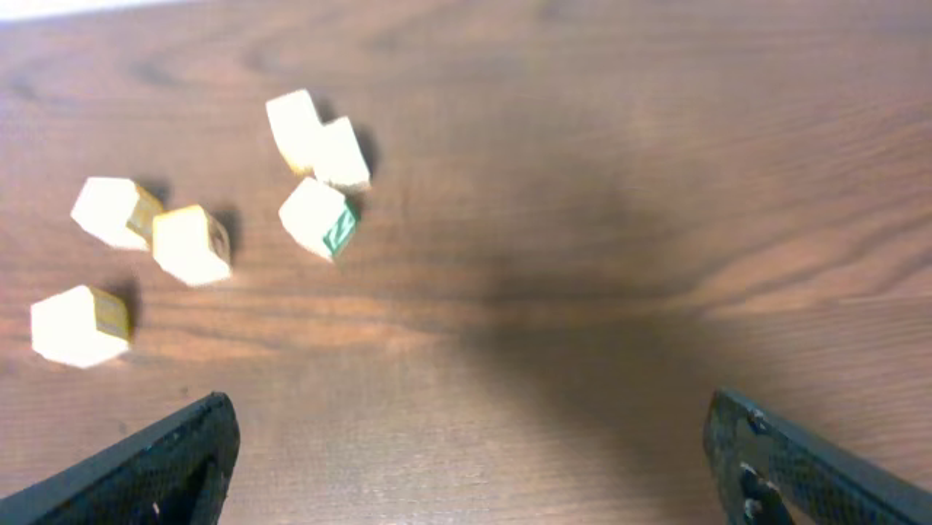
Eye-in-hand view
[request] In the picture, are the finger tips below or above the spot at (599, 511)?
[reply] Above.
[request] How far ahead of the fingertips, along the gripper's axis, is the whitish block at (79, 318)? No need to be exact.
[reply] About 15 centimeters.
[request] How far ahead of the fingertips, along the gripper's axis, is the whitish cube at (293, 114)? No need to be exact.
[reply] About 25 centimeters.
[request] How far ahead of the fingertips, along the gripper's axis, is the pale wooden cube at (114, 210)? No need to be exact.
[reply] About 20 centimeters.
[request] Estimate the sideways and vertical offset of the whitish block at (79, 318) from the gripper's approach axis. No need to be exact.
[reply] 21 centimeters left and 7 centimeters down.
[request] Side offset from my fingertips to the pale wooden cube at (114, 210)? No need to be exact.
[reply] 22 centimeters left.
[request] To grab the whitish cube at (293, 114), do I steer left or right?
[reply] Left.
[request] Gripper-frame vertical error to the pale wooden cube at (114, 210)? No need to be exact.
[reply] 2 centimeters down.
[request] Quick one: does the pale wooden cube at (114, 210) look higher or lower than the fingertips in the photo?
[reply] Higher.
